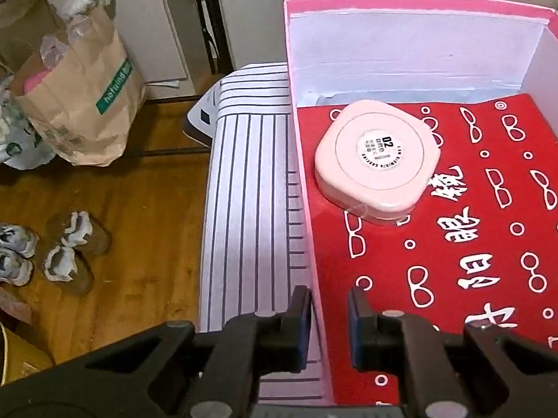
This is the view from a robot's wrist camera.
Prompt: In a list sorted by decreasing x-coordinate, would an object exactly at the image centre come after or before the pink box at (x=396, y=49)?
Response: After.

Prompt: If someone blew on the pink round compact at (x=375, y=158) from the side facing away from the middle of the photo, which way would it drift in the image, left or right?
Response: Left.

